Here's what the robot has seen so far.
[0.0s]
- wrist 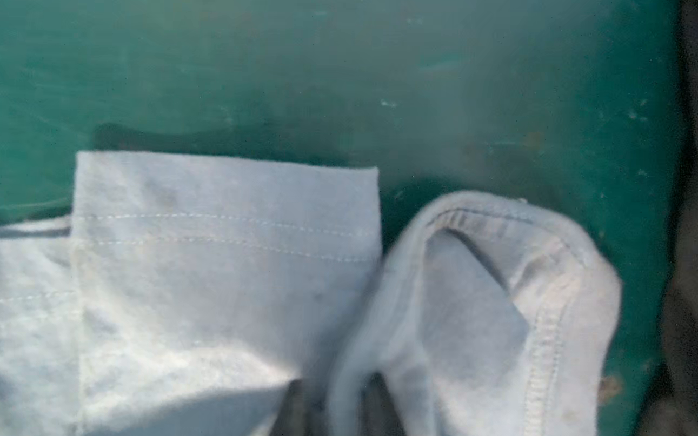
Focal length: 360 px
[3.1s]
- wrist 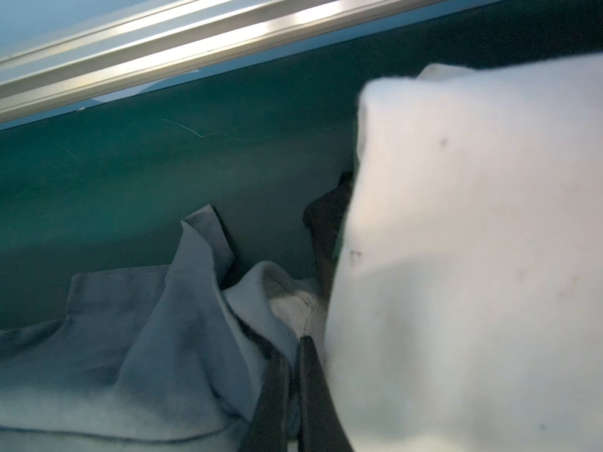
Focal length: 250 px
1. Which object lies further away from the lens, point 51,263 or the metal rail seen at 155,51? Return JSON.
{"result": "point 51,263"}
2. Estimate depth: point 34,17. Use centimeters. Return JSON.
{"result_cm": 16.4}
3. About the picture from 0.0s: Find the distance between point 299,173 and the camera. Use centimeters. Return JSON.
{"result_cm": 9.5}
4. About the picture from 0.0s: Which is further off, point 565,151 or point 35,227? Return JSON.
{"result": "point 565,151"}
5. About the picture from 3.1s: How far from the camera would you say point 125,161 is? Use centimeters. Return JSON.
{"result_cm": 22.7}
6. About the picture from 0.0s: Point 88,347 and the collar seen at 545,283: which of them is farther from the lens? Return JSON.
{"result": "collar seen at 545,283"}
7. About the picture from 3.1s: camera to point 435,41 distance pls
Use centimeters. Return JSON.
{"result_cm": 22.1}
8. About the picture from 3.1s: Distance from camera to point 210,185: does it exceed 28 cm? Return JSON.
{"result": false}
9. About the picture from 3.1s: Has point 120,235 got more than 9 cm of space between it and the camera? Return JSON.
{"result": true}
